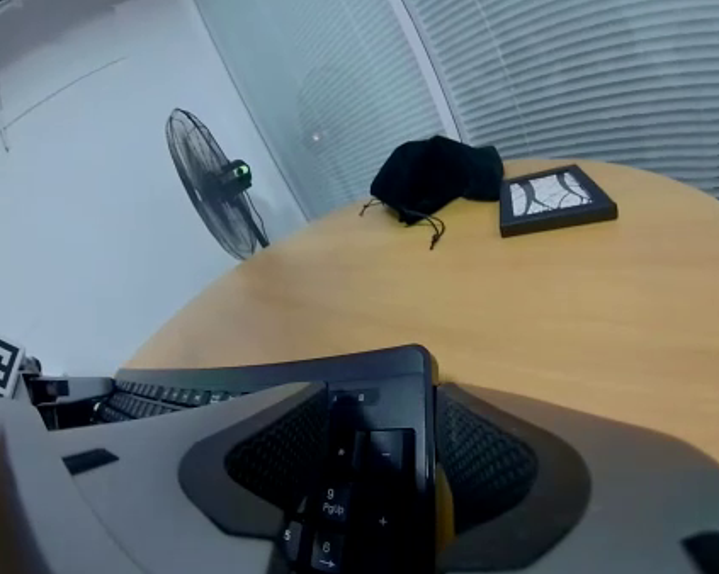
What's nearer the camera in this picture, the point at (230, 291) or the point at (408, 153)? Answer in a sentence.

The point at (230, 291) and the point at (408, 153) differ in depth, and the closer of them is the point at (408, 153).

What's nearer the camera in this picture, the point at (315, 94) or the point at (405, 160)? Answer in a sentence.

The point at (315, 94) and the point at (405, 160) differ in depth, and the closer of them is the point at (405, 160).

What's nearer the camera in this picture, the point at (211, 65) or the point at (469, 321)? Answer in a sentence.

The point at (211, 65) and the point at (469, 321) differ in depth, and the closer of them is the point at (469, 321).

